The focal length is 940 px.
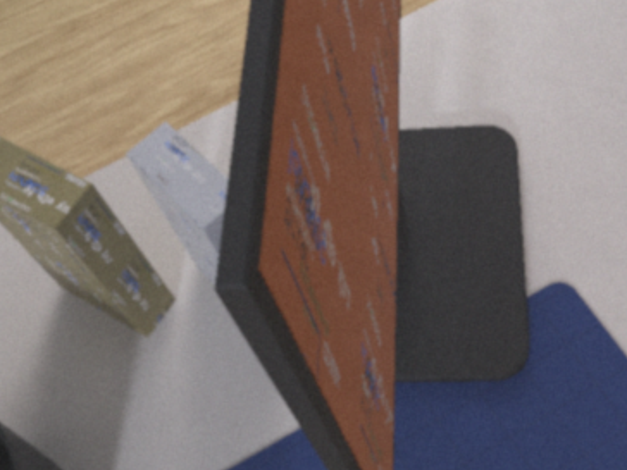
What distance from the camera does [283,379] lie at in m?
0.270

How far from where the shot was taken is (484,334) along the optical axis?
682mm

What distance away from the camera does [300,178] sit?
280 millimetres

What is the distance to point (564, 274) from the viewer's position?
0.706 metres

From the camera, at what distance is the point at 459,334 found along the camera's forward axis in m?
0.685

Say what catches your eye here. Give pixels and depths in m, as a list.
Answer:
- monitor [341,135]: 0.364 m
- box [68,231]: 0.602 m

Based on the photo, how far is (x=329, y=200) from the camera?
331 mm

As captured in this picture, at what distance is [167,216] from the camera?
2.232 feet
